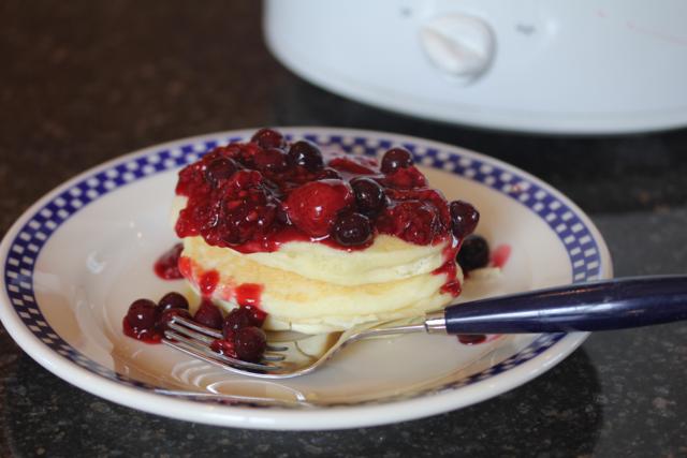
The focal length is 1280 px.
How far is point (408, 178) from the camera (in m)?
0.497
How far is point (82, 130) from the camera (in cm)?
66.9
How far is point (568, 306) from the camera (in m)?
0.430
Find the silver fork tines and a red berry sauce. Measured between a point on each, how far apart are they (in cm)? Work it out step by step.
Silver fork tines: pixel (203, 351), depth: about 46.3 cm
Red berry sauce: pixel (312, 200), depth: about 45.7 cm
Offset in the image plane: about 6.7 cm
Depth offset = 46.3 - 45.7 = 0.6 cm
Distance = sqrt(offset in the image plane^2 + depth offset^2) = sqrt(6.7^2 + 0.6^2) = 6.7 cm
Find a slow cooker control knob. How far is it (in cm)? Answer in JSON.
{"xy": [458, 45], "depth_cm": 56.4}
